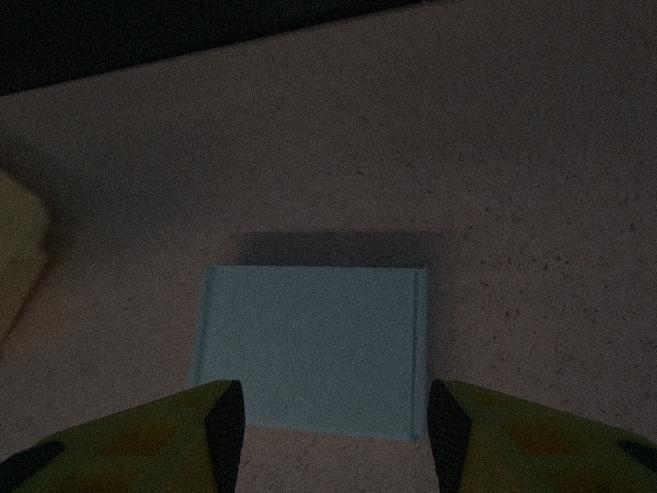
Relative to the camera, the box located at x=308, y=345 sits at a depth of 10.0 in.
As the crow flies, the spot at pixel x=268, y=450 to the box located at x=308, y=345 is 3.6 in.
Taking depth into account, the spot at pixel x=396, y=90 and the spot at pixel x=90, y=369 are 13.8 in apart.
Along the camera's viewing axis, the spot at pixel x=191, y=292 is 13.2 in out.
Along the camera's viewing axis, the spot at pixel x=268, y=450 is 11.2 in out.
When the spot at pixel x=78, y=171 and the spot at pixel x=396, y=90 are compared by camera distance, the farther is the spot at pixel x=78, y=171.
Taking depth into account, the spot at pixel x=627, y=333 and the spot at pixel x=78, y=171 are 19.2 in apart.
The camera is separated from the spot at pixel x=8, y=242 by 15.1 in.
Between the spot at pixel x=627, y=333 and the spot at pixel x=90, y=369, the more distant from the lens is the spot at pixel x=90, y=369.
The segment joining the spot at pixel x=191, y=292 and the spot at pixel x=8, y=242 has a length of 8.1 in.
